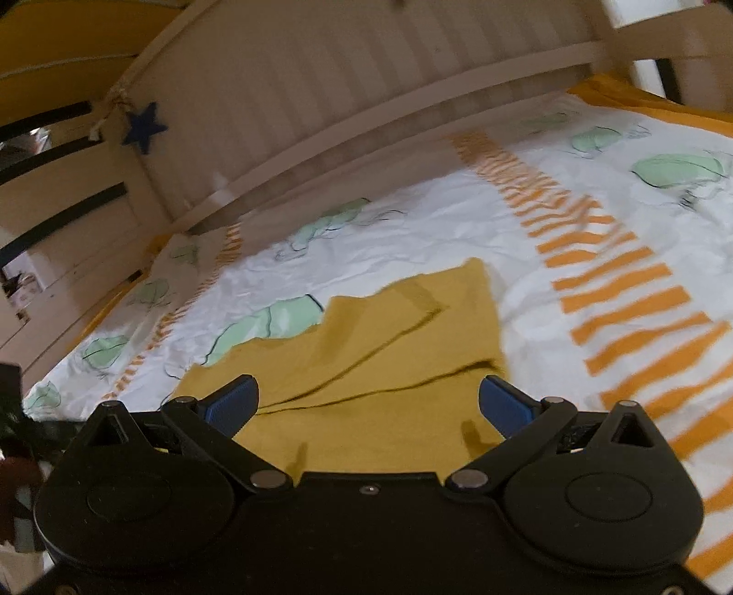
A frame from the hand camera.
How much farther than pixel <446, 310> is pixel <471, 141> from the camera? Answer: 18.7 inches
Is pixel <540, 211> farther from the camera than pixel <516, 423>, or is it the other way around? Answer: Pixel <540, 211>
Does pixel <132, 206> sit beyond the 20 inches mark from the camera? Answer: Yes
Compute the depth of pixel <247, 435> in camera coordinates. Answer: 9.8 inches
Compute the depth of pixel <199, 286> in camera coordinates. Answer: 34.6 inches
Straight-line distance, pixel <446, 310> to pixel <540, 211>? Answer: 7.2 inches
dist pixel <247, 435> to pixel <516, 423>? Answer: 8.7 inches
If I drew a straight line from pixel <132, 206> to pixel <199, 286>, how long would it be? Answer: 23.7 inches
